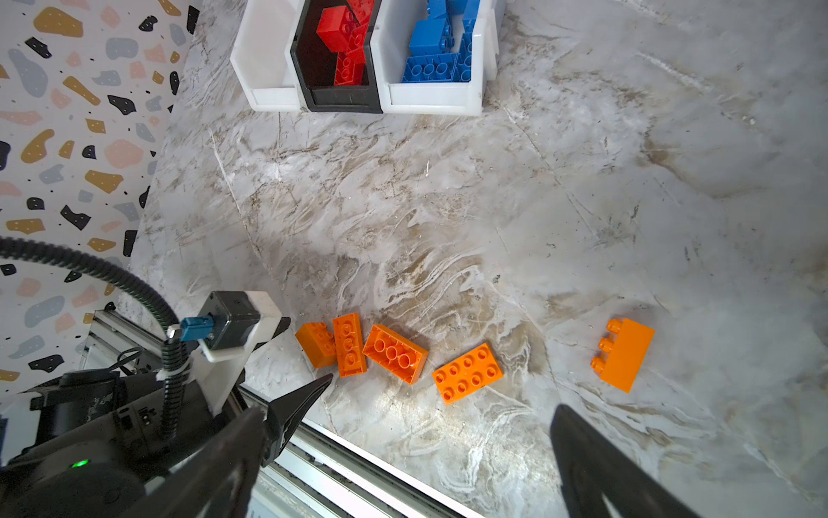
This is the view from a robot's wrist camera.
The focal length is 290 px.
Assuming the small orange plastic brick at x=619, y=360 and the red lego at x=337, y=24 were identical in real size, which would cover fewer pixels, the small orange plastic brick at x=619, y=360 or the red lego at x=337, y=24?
the red lego
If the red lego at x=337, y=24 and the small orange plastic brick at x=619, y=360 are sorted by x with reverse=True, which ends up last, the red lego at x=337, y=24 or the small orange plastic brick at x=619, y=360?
the red lego
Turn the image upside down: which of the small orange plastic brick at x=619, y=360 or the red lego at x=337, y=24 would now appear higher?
the small orange plastic brick
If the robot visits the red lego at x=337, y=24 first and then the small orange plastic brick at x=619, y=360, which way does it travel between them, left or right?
right
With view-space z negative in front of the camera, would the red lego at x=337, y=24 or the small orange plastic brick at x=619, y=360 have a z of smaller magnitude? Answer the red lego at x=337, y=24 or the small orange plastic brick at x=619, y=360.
the small orange plastic brick
